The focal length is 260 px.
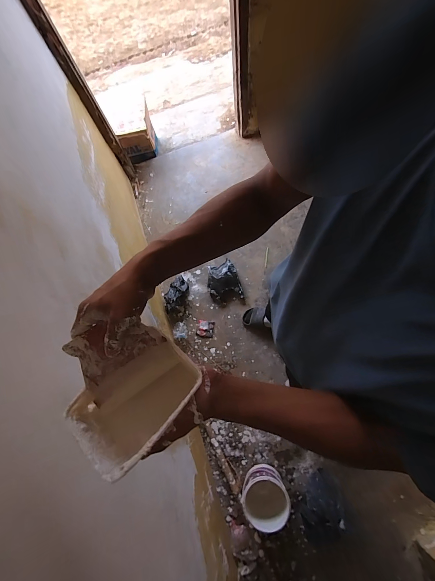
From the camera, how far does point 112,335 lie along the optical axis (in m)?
0.33

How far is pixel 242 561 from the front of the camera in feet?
3.50

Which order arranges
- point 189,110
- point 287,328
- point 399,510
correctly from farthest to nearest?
point 189,110
point 399,510
point 287,328

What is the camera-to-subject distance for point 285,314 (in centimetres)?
47.9

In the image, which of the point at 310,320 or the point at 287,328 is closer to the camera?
the point at 310,320

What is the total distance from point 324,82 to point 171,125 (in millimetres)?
1045

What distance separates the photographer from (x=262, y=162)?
1648 mm

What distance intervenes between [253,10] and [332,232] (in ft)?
5.03

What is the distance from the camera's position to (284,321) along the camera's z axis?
491 mm

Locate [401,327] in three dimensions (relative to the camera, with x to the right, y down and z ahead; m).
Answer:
(0.157, 0.031, 0.223)

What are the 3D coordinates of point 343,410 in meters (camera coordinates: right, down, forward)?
(0.166, 0.157, 0.345)

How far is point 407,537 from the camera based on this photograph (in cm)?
103.2

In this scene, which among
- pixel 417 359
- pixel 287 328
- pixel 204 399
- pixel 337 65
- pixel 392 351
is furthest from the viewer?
pixel 337 65

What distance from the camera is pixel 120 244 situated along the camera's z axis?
1.51m

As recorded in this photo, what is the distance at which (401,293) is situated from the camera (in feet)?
0.72

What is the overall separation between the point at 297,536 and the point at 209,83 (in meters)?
2.82

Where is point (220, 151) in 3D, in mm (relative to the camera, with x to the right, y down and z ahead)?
(19, -934, 1757)

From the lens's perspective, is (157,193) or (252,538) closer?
(252,538)

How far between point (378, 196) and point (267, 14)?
159.8 centimetres

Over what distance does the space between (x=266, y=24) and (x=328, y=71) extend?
0.48 metres

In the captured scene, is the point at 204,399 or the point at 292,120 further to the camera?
the point at 292,120

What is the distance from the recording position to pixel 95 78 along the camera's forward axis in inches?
85.82

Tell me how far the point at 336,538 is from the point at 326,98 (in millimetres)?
2249
